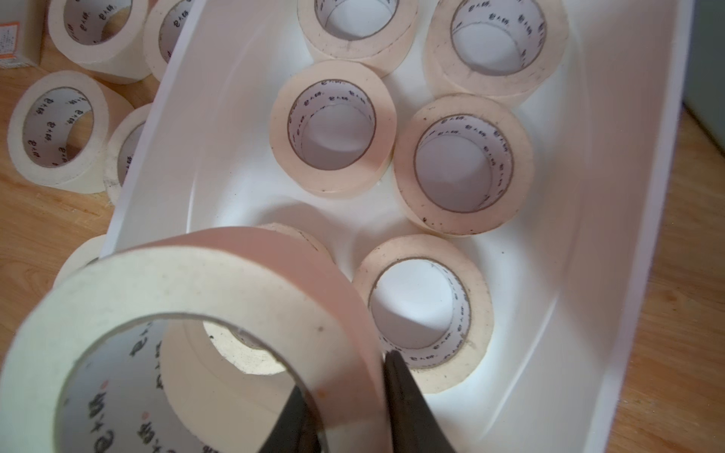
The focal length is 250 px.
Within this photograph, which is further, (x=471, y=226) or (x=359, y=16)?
(x=359, y=16)

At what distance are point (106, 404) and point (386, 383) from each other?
9.3 centimetres

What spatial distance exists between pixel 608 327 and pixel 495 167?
0.456ft

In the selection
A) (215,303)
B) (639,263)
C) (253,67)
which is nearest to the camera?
(215,303)

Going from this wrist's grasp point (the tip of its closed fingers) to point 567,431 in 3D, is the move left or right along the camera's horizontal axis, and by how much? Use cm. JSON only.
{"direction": "right", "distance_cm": 12.6}

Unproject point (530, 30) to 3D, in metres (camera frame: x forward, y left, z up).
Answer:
(0.237, -0.164, 0.167)

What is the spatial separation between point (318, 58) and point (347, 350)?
0.862 ft

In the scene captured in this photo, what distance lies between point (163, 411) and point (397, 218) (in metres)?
0.204

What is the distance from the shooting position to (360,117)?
26.7cm

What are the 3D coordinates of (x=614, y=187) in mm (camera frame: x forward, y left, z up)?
(170, -174, 21)

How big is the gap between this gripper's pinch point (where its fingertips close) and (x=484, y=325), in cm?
14.7

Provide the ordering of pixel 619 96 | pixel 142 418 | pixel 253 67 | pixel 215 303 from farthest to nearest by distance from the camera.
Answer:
pixel 253 67
pixel 619 96
pixel 142 418
pixel 215 303

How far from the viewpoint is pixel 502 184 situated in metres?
0.218

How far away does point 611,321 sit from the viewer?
0.483ft

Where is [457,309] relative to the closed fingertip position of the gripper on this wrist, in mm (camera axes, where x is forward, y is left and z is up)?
(129, -90, -22)

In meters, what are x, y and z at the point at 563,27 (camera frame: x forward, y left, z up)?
(0.221, -0.182, 0.157)

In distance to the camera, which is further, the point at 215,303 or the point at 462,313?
the point at 462,313

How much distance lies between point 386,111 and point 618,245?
0.607 ft

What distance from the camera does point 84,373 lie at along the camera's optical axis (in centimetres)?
7.5

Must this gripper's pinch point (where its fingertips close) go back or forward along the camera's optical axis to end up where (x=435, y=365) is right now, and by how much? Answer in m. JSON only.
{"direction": "forward", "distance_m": 0.104}

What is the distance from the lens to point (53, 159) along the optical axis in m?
0.288

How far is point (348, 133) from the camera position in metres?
0.266

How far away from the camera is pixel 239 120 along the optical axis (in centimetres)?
26.7

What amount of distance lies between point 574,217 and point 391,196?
0.486 feet

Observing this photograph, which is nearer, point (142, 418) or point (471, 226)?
point (142, 418)

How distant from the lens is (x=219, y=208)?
26.3 cm

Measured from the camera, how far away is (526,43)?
0.804ft
